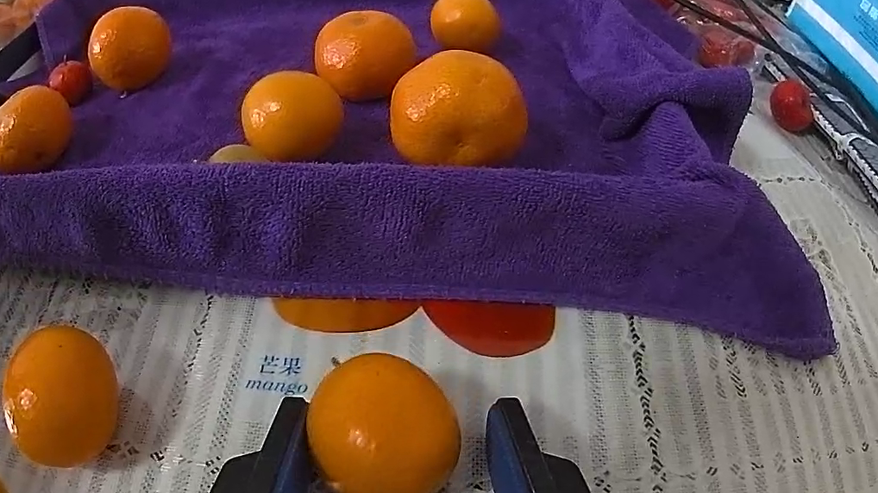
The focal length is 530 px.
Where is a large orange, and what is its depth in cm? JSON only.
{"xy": [382, 426], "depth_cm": 10.0}
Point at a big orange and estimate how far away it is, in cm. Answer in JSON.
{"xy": [363, 53], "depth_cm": 19.2}
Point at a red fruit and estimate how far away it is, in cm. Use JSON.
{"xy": [789, 103], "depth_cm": 20.9}
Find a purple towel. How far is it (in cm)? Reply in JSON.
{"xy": [622, 204], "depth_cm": 12.5}
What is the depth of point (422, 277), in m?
0.143
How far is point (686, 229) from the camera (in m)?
0.126
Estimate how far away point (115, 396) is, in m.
0.118
